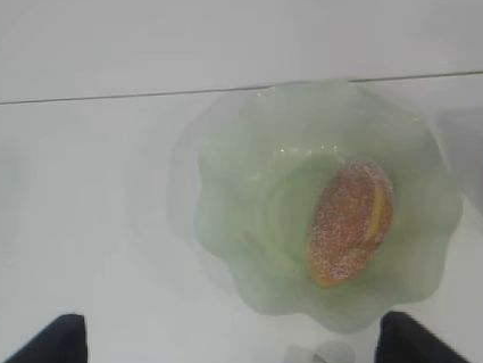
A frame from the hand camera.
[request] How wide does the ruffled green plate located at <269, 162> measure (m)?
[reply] 0.212 meters
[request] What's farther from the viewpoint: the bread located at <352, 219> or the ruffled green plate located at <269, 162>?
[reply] The ruffled green plate
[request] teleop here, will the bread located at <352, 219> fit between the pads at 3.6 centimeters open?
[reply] No
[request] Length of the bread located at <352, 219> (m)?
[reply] 0.113 meters
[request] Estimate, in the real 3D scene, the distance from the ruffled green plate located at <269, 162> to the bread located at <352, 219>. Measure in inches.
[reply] 4.2 inches
